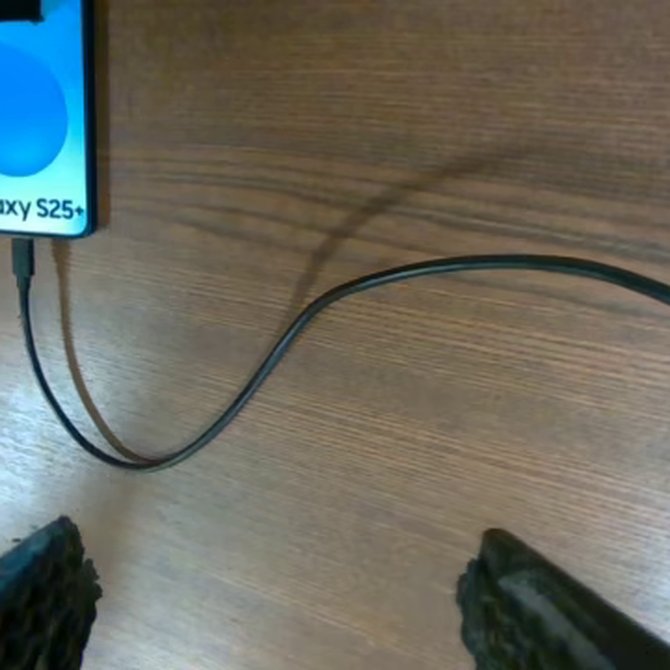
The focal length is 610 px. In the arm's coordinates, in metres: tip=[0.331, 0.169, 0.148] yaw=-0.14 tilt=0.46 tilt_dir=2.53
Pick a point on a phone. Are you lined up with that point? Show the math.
Phone: pixel (13, 66)
Going straight down, the gripper lands at: (447, 341)
Gap right in the image ≈ -0.203 m
Gap up in the image ≈ 0.114 m
Image right, in the arm's axes = (cos(yaw), sin(yaw)) = (cos(-0.14), sin(-0.14)) = (0.990, -0.140)
Image up, in the arm's axes = (-sin(yaw), cos(yaw)) = (0.140, 0.990)
Move = gap right × image right + gap up × image up = -0.203 × (0.990, -0.140) + 0.114 × (0.140, 0.990) = (-0.185, 0.141) m
Target = tip + move = (0.331, 0.169) + (-0.185, 0.141) = (0.146, 0.310) m
Distance to move = √((-0.185)² + 0.141²) = 0.233 m
Lined up (within 0.02 m)? 0.233 ≥ 0.02, so no
